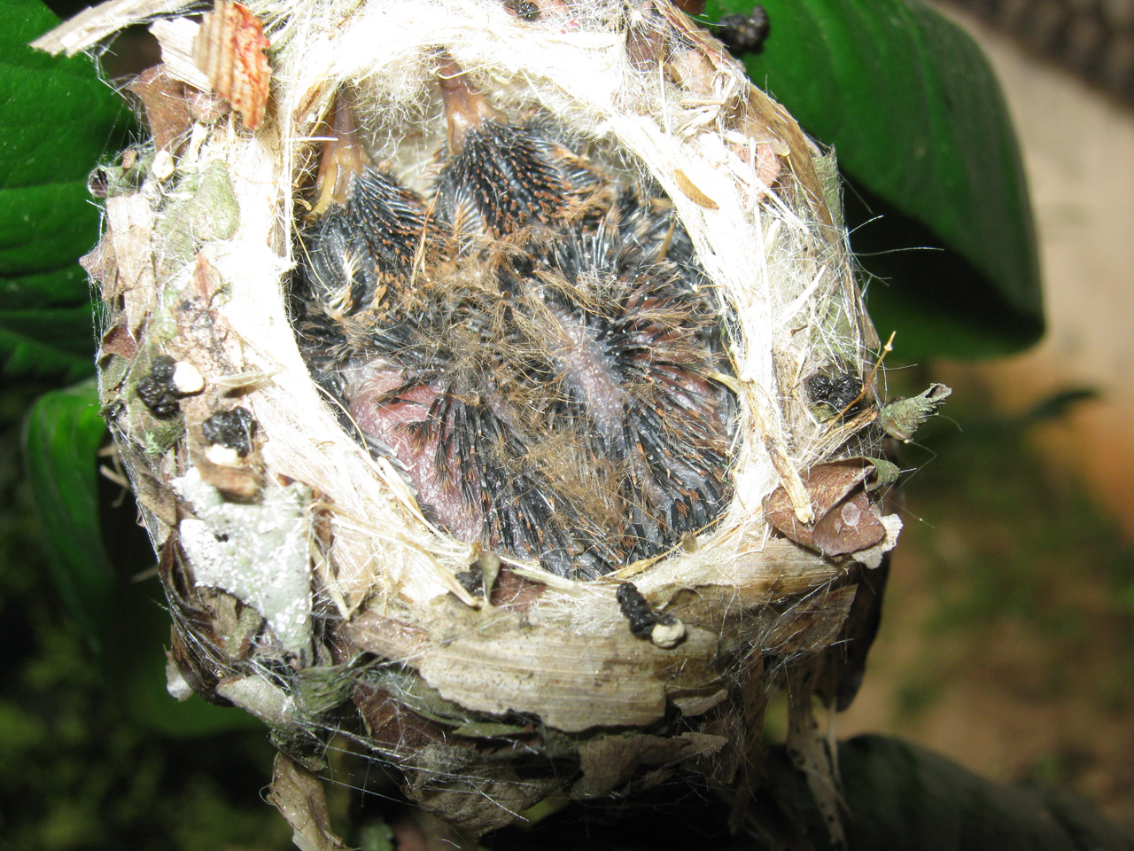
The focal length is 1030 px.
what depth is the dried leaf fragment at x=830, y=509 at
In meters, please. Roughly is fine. 0.07 m
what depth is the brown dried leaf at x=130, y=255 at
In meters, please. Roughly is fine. 0.07 m
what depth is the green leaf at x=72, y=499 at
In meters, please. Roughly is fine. 0.09 m
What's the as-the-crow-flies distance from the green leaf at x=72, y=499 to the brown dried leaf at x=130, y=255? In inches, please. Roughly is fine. 1 in
